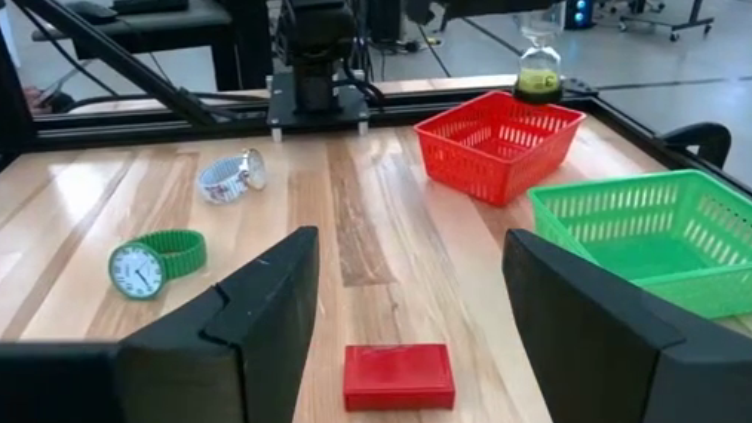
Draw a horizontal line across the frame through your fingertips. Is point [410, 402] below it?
Yes
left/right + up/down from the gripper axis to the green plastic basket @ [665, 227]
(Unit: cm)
Right: 23.5 centimeters; down: 13.2 centimeters
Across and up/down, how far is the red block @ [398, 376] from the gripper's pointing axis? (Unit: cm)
Right: 0.7 centimeters; down: 15.3 centimeters
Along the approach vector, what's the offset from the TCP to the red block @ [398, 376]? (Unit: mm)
119 millimeters
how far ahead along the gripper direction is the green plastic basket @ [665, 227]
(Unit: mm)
257 millimeters
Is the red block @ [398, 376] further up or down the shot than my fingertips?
Down
